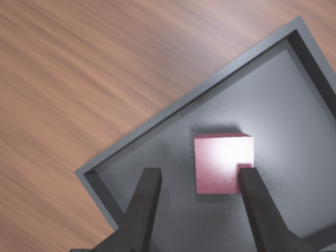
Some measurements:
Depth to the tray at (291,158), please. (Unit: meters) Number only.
0.112

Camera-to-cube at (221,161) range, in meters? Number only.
0.093

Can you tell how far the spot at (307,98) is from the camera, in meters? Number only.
0.108

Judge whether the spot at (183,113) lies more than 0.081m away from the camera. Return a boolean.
True

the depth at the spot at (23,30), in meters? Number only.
0.165

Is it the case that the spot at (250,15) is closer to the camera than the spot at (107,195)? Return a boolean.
True

